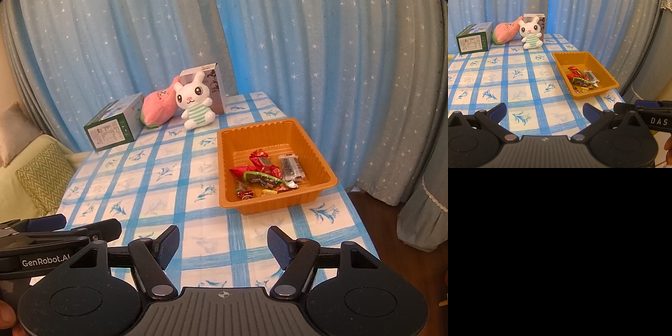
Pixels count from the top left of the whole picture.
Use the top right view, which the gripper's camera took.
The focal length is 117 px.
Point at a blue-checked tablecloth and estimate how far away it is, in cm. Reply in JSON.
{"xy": [516, 86], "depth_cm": 45.5}
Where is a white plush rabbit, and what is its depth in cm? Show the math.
Location: (531, 35)
Opposite edges: (520, 34), (540, 31)
Size in pixels = sqrt((540 - 520)**2 + (34 - 31)**2) = 20 px
Real size ~ 11.9 cm
Depth = focal length * real size / size in pixels = 117 * 11.9 / 20 = 69.6 cm
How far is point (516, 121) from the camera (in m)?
0.338
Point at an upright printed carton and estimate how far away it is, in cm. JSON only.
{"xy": [542, 20], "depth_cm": 67.6}
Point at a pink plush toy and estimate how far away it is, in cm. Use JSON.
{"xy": [505, 32], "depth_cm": 66.8}
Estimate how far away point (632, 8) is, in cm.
73.3
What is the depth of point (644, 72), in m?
0.915
